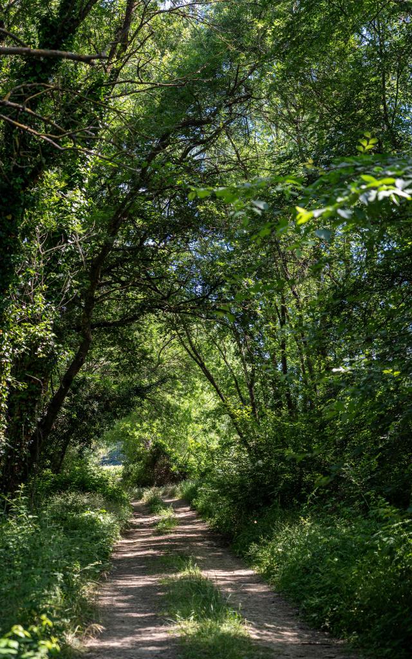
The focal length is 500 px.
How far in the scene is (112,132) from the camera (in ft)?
16.4

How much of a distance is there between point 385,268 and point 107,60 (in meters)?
6.80

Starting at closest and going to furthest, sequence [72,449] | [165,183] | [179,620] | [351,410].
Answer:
[351,410] → [179,620] → [165,183] → [72,449]

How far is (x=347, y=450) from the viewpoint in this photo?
541 cm

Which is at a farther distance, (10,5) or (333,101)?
(333,101)

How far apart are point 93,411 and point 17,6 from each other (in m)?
10.8

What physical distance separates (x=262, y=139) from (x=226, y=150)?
100 inches

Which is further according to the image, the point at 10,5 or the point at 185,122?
the point at 185,122

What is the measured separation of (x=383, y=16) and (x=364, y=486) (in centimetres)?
706

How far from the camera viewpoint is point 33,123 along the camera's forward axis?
791cm

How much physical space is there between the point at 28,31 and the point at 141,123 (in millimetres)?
2346

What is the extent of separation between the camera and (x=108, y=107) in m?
3.97

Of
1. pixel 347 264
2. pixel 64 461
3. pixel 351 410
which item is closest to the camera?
pixel 351 410

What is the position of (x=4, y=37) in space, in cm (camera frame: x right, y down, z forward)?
(-302, -437, 752)

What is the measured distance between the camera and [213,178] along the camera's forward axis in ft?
33.3

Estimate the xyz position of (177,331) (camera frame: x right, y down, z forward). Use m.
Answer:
(-0.76, 0.06, 13.64)

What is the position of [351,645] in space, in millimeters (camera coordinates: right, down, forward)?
(1442, 3128, 4977)

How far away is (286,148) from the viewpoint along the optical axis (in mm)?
9336

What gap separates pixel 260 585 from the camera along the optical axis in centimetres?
778

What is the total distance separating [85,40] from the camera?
968 centimetres

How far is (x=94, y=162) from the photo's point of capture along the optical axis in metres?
9.07

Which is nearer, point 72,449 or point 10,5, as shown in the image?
point 10,5

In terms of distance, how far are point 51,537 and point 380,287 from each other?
216 inches
